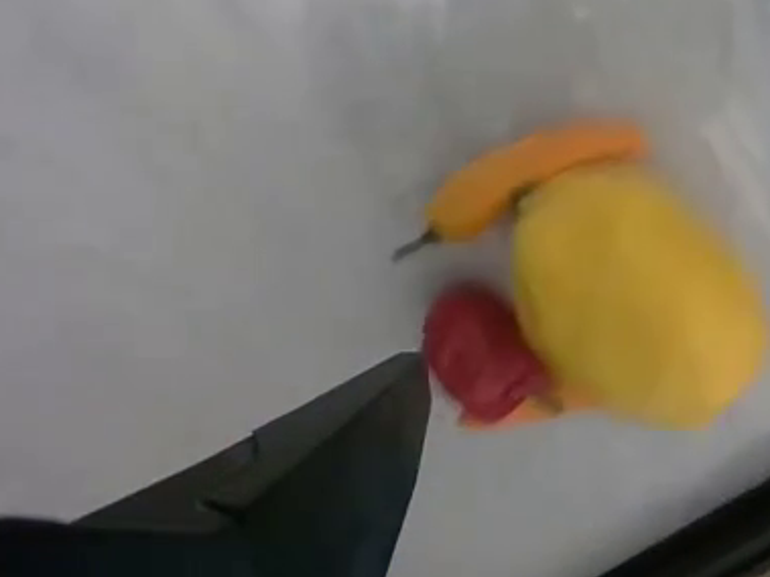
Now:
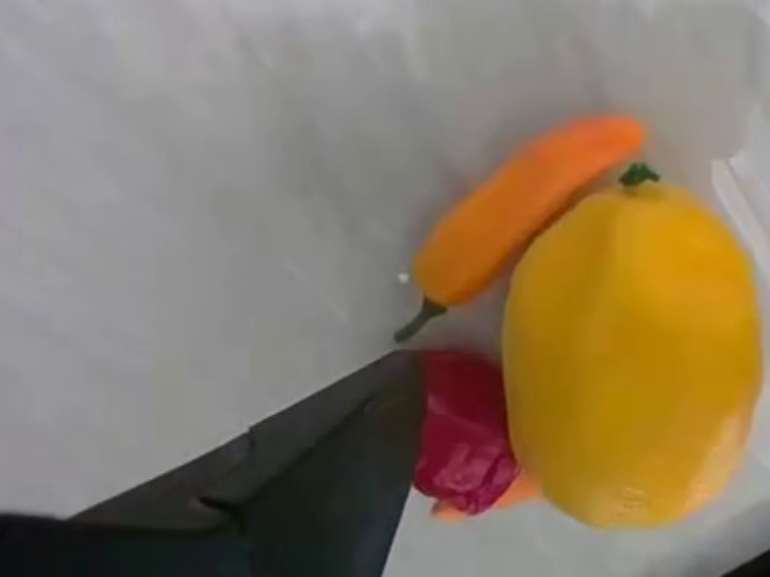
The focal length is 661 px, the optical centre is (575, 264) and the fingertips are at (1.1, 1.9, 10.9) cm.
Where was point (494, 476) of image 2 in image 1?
[511, 391]
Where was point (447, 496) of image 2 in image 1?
[471, 405]
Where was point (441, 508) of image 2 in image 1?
[468, 417]
